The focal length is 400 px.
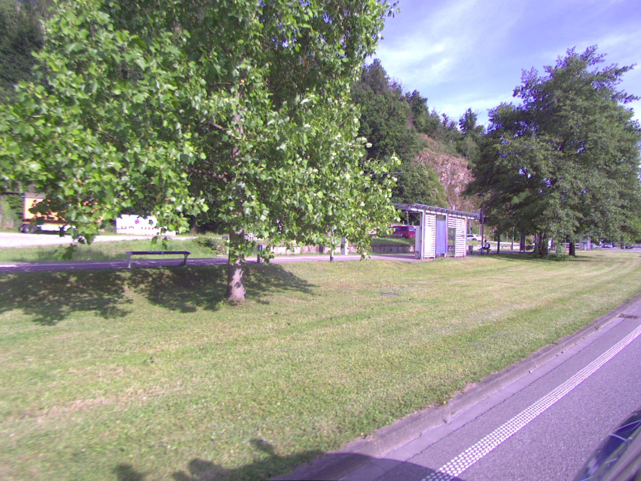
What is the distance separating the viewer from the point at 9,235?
93.7ft

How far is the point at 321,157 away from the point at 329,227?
1442 millimetres

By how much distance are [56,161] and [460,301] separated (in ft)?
27.8

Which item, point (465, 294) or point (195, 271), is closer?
point (465, 294)

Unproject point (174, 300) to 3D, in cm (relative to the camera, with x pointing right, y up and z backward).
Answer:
(-345, -137, -925)

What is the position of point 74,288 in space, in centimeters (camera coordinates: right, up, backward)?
(-558, -105, -879)

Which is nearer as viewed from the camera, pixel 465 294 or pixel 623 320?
pixel 623 320

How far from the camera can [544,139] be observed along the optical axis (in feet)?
83.5

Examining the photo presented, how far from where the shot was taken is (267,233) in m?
6.45

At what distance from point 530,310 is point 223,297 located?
20.9ft

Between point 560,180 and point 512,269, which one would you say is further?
point 560,180

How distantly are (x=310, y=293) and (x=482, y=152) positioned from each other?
1036 inches

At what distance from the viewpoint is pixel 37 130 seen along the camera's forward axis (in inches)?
184

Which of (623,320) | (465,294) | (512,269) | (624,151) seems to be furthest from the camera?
(624,151)

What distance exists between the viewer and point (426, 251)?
21.7 m

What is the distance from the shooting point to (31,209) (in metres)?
7.01

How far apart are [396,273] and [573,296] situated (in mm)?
7204

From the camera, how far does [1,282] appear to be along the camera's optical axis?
317 inches

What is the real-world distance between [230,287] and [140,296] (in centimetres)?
226

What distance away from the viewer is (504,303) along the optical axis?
9.01 m

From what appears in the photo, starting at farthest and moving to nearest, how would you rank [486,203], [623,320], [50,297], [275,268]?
1. [486,203]
2. [275,268]
3. [50,297]
4. [623,320]

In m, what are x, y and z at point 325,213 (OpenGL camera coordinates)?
(0.09, 0.48, -7.41)

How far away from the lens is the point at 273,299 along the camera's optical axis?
9.26m
